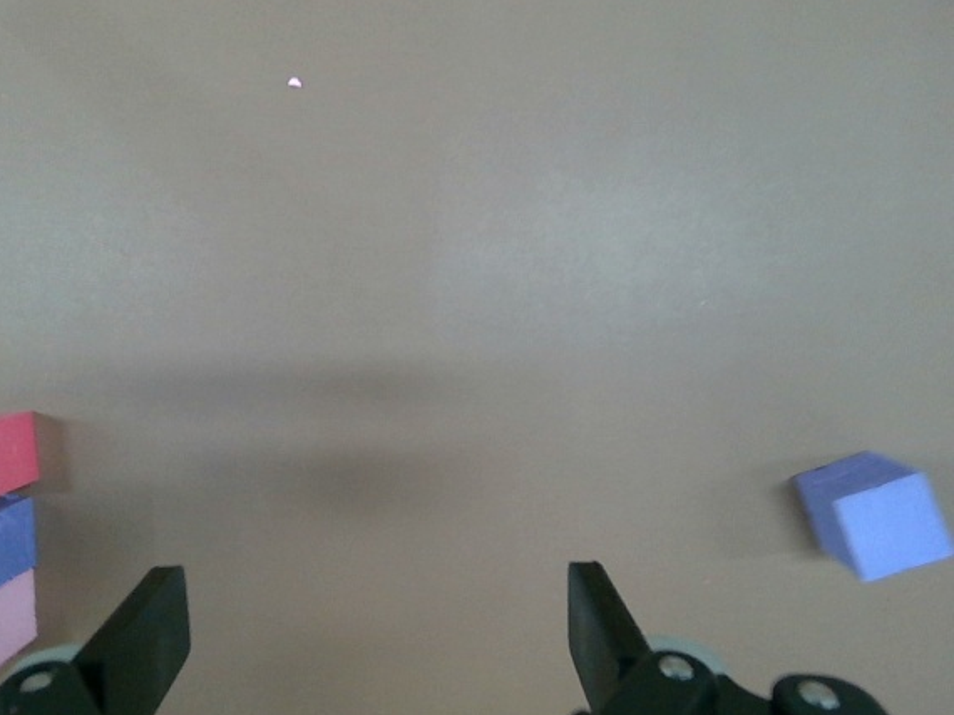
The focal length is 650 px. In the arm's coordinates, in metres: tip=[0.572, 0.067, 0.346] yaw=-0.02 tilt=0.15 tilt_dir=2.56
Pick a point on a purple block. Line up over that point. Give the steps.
Purple block: at (871, 504)
Spot straight below the gripper: (460, 395)
Gap right in the picture: about 0.272 m
Gap up in the picture: about -0.064 m
Picture right, in the arm's axes = (cos(yaw), sin(yaw)) = (cos(-0.02), sin(-0.02)) = (1.000, -0.020)
Picture up, in the arm's axes = (-sin(yaw), cos(yaw)) = (0.020, 1.000)
Move = gap right * picture right + gap up * picture up = 0.272 * (1.000, -0.020) + (-0.064) * (0.020, 1.000) = (0.271, -0.069) m
New position = tip + move = (0.572, 0.067) + (0.271, -0.069) = (0.843, -0.002) m
Distance to move = sqrt(0.271^2 + (-0.069)^2) = 0.280 m
Lined up to begin with (within 0.02 m)? 0.280 >= 0.02, so no
